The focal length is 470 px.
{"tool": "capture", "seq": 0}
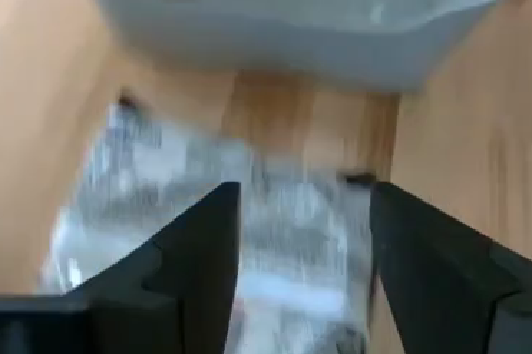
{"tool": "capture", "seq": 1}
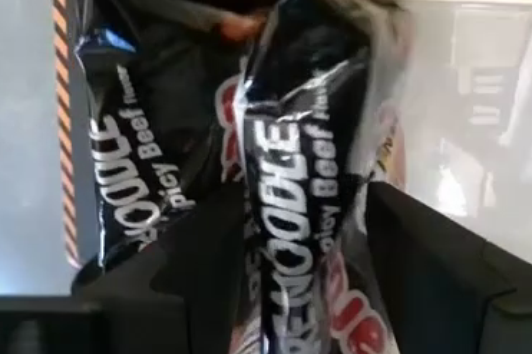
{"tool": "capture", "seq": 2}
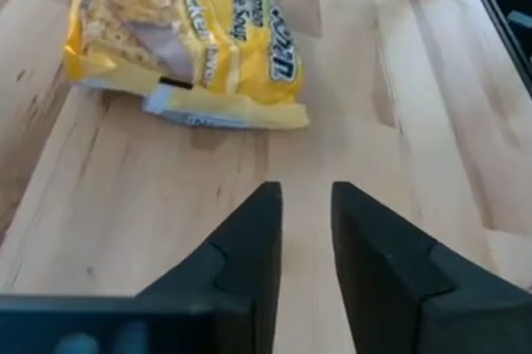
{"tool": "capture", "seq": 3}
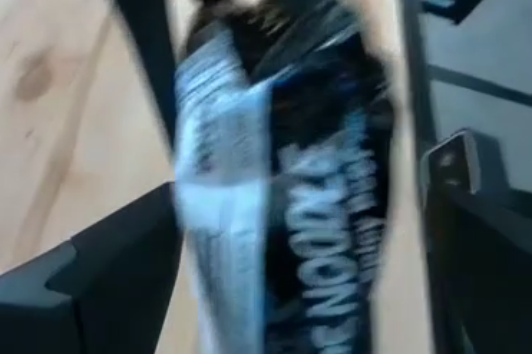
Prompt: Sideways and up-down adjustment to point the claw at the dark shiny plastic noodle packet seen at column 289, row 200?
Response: Roughly 0.3 in to the left and 0.7 in up.

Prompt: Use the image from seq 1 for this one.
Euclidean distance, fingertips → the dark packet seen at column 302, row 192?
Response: Roughly 1.0 in.

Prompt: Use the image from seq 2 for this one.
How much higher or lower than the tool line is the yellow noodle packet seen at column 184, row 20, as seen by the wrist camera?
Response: Just 1.1 in up.

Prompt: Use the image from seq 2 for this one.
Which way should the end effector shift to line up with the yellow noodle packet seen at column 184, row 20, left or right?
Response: Left!

